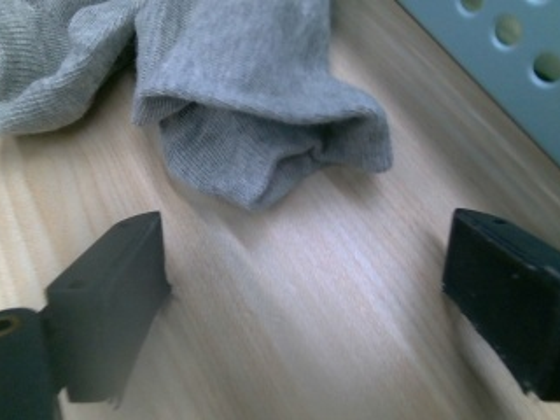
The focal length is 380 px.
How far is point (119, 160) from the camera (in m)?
0.120
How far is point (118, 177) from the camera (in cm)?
11.8
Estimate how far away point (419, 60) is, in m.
0.130
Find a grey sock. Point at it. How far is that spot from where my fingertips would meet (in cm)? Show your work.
Where the fingertips would meet: pixel (300, 231), depth ≈ 11.2 cm
Grey sock: pixel (249, 144), depth ≈ 9.8 cm
Ahead = object depth - fingertip depth = 9.8 - 11.2 = -1.4 cm
Right of the fingertips ≈ -1.4 cm
Down from the fingertips ≈ -2.3 cm
Straight-line distance = √(ahead² + right² + down²) = √((-1.4)² + (-1.4)² + (-2.3)²) = 3.0 cm
